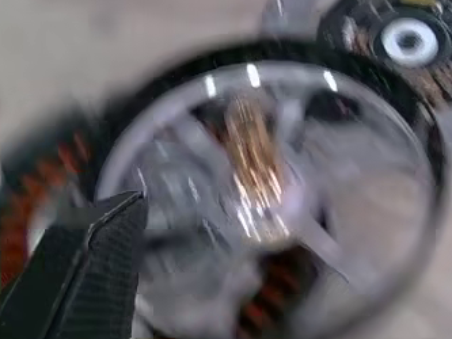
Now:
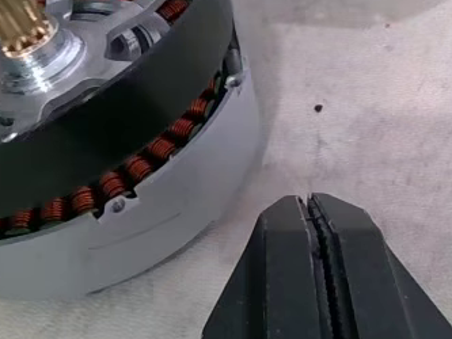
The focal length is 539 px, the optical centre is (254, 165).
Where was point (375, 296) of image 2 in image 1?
on the gripper
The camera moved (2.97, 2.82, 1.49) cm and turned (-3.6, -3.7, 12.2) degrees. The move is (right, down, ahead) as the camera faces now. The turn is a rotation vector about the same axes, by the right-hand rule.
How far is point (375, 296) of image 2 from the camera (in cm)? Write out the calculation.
In image 1: it moves with the camera, so can't triangulate
Depth by eye ≈ 6.6 cm
